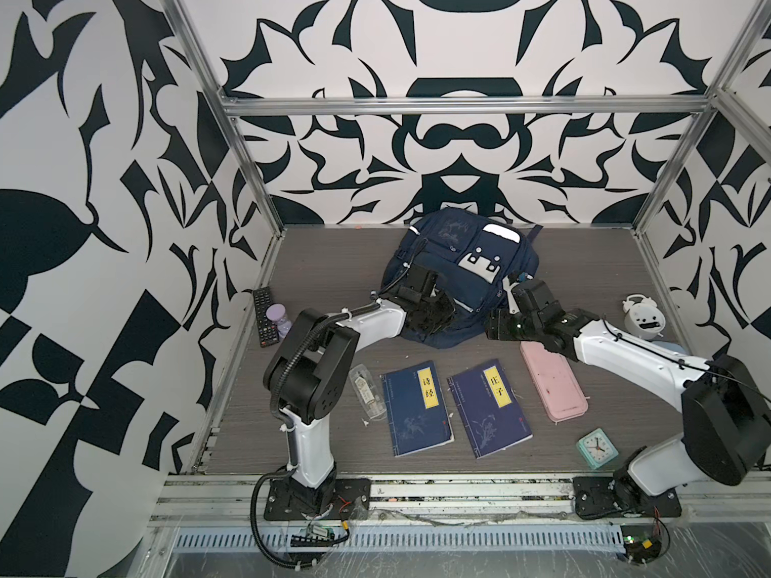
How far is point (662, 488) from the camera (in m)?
0.607
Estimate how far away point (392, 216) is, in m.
1.265
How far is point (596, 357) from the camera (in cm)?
59.3
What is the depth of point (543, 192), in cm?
119.4
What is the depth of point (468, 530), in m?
0.726
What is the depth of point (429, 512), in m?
0.746
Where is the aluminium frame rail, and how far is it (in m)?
(191, 499), 0.768 m
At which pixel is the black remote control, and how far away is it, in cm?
(262, 296), 104.0 cm
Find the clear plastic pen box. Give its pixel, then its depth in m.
(373, 402), 0.866 m
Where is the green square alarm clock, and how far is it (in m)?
(596, 446), 0.804 m
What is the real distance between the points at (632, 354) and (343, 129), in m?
0.874
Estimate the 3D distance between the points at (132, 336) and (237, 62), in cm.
63.6
